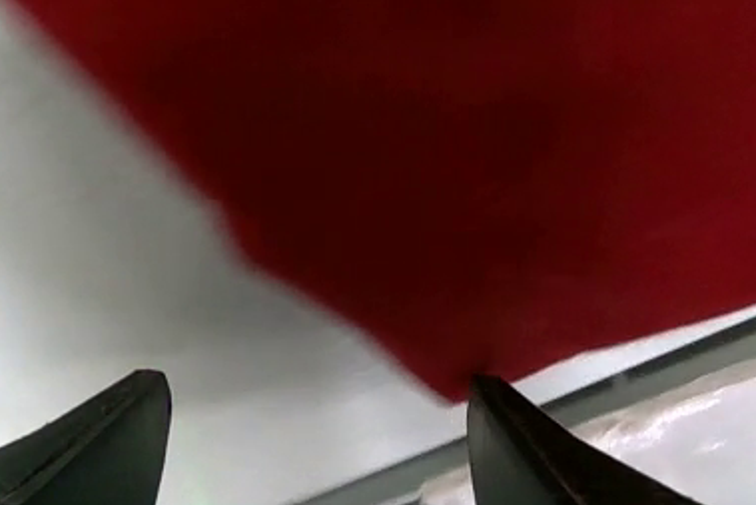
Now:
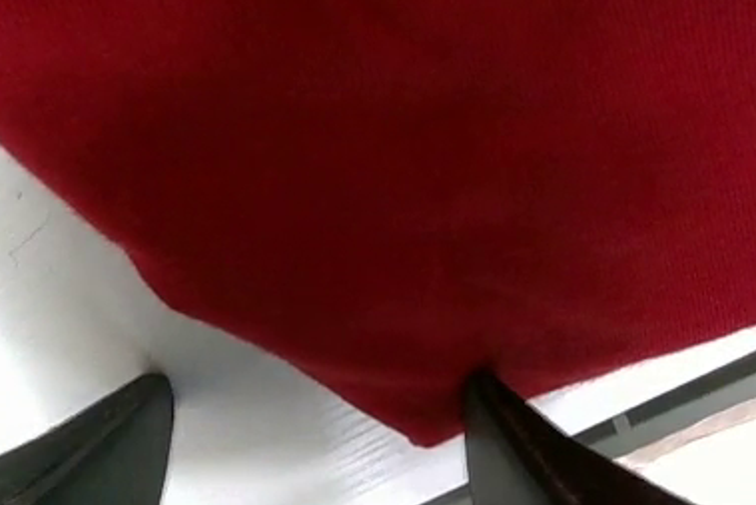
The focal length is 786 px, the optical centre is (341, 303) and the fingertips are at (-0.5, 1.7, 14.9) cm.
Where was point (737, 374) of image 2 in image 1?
[730, 337]
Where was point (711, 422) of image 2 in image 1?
[706, 381]
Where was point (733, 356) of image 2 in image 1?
[728, 324]
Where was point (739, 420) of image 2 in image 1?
[732, 380]
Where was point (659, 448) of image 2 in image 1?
[657, 402]
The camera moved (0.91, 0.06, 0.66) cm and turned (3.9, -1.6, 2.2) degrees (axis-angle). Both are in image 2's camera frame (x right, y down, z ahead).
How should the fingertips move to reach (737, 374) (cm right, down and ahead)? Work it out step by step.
In image 1: (730, 337)
Lens distortion: small
Without the rotation = (730, 337) rotated by (-3.9, 1.6, -2.2) degrees = (762, 376)
Parallax in x = 762 - 737 = 25 px
Pixels from centre = 762 - 341 = 421 px
Depth = (focal length × move right - pixels from centre × move ahead) / parallax = (786 × 0.91 - 421 × 0.66) / 25 = (715.26 - 277.86) / 25 = 437.4 / 25 = 17.5 cm
Right of the camera = (x - centre x) × depth / focal length = (737 - 341) × 17.5 / 786 = 8.8 cm
Down from the camera = (y - centre y) × depth / focal length = (374 - 303) × 17.5 / 786 = 1.6 cm
Offset = (right, down, depth) - fingertips = (8.8, 1.6, 17.5) - (-0.5, 1.7, 14.9) = (9.3, -0.1, 2.6) cm
Between the fingers? no
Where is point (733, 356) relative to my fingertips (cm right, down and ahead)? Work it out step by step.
In image 1: (728, 324)
Lens distortion: small
Without the rotation = (728, 324) rotated by (-3.9, 1.6, -2.2) degrees = (759, 363)
Parallax in x = 759 - 733 = 26 px
Pixels from centre = 759 - 341 = 418 px
Depth = (focal length × move right - pixels from centre × move ahead) / parallax = (786 × 0.91 - 418 × 0.66) / 26 = (715.26 - 275.88) / 26 = 439.38 / 26 = 16.9 cm
Right of the camera = (x - centre x) × depth / focal length = (733 - 341) × 16.9 / 786 = 8.4 cm
Down from the camera = (y - centre y) × depth / focal length = (356 - 303) × 16.9 / 786 = 1.1 cm
Offset = (right, down, depth) - fingertips = (8.4, 1.1, 16.9) - (-0.5, 1.7, 14.9) = (8.9, -0.6, 2.0) cm
Between the fingers? no
